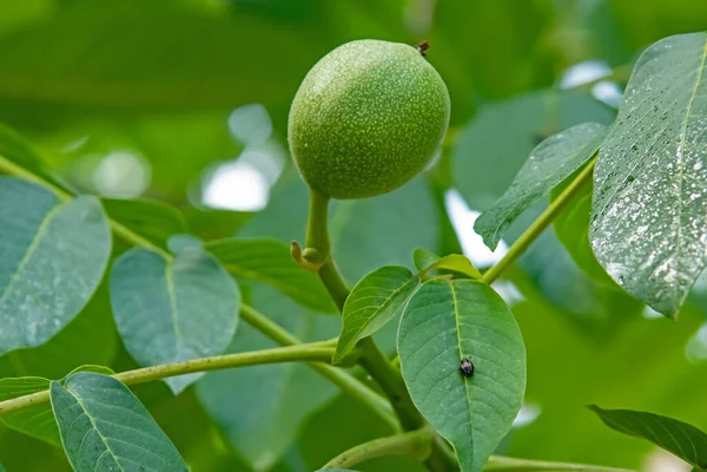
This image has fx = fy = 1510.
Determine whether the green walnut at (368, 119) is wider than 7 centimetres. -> No.
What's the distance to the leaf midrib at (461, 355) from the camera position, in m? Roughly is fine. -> 0.37 metres.
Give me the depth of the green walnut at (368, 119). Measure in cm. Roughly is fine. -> 40 centimetres.
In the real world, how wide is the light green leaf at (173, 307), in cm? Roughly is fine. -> 4 centimetres.
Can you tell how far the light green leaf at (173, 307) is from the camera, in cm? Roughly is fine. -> 45 centimetres.
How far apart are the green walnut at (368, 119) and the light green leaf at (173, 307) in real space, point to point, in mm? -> 96 millimetres.
